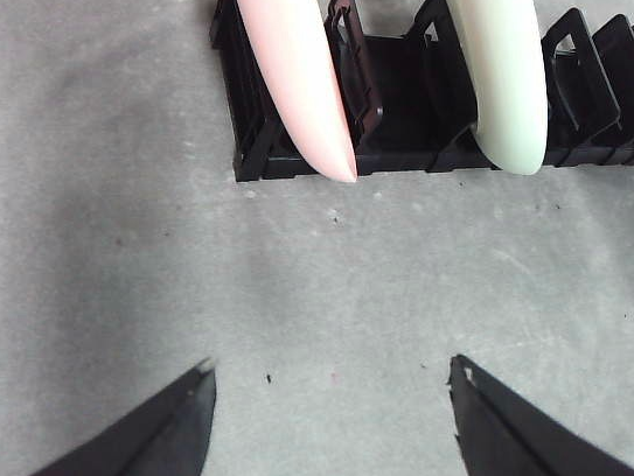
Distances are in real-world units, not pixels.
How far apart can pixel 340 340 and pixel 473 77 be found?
7.52 inches

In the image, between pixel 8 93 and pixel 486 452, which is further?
pixel 8 93

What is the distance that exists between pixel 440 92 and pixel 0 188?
0.306 m

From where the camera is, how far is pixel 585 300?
17.25 inches

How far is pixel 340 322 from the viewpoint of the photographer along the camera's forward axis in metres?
0.360

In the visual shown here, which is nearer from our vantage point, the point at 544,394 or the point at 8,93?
the point at 8,93

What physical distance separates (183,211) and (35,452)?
15.8 centimetres

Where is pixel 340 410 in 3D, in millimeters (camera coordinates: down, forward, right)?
(111, 340, 15)

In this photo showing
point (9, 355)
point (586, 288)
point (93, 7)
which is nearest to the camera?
point (9, 355)

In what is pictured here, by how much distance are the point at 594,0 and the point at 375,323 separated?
18.79 inches

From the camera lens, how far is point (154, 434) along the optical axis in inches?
3.53

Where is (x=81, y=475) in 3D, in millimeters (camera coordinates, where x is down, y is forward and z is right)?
(35, 78, -34)

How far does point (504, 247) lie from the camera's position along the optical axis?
429 millimetres

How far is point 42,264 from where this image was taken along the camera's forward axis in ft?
1.021

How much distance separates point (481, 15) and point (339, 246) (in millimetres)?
172

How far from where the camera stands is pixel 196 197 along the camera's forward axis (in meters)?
0.356

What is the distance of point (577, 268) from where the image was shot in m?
0.447

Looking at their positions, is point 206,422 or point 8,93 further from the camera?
point 8,93

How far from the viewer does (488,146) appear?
0.358 metres

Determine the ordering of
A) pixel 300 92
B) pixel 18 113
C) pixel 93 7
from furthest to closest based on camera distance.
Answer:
pixel 93 7, pixel 18 113, pixel 300 92

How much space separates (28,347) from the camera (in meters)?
0.295

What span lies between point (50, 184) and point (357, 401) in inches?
9.22

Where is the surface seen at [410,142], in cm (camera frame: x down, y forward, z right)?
(-7.3, 40.6, 7.2)
